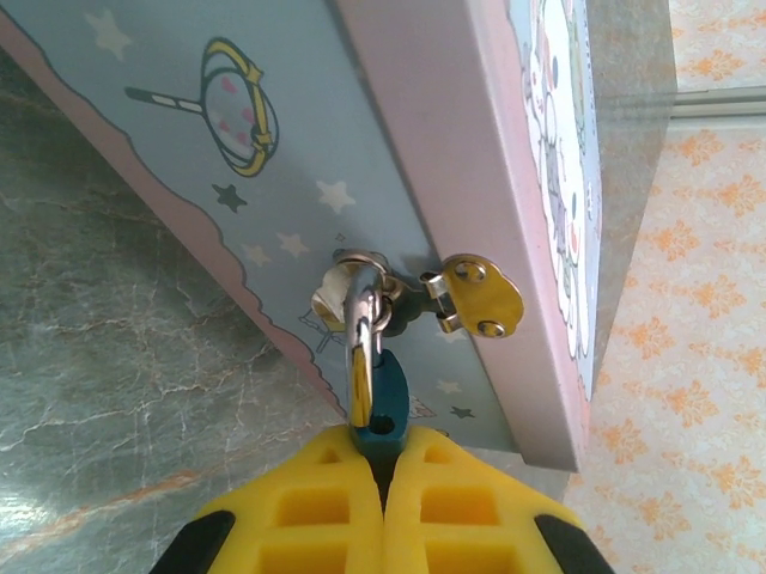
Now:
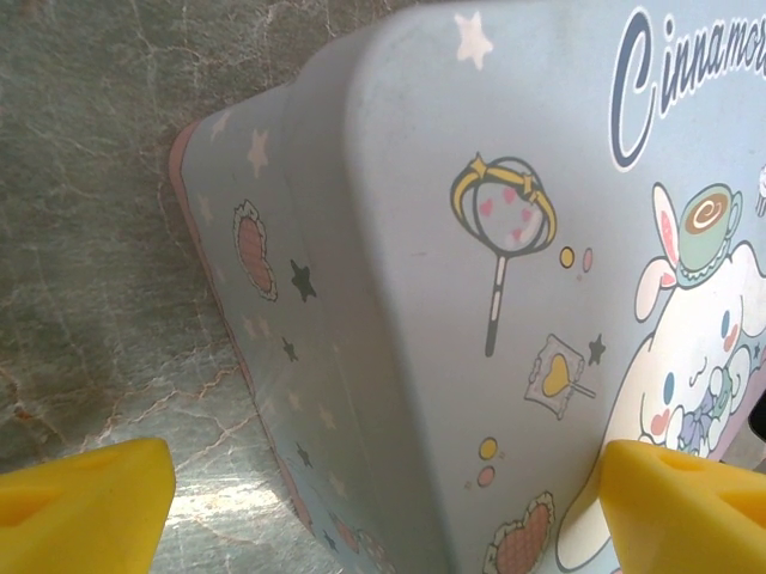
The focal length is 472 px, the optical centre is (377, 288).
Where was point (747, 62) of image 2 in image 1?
out of view
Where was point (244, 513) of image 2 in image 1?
out of view
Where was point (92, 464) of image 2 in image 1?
moved
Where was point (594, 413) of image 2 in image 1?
moved
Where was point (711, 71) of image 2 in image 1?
out of view
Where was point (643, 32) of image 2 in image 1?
out of view
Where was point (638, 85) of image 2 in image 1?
out of view
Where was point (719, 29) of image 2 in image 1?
out of view
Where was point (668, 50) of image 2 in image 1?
out of view
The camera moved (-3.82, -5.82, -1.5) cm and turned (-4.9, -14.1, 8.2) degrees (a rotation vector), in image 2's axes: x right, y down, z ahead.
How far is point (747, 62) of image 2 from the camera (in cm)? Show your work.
In image 1: out of view, so can't triangulate
Depth ≈ 9.9 cm
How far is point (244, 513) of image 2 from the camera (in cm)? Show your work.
In image 1: out of view, so can't triangulate
Depth ≈ 12.8 cm
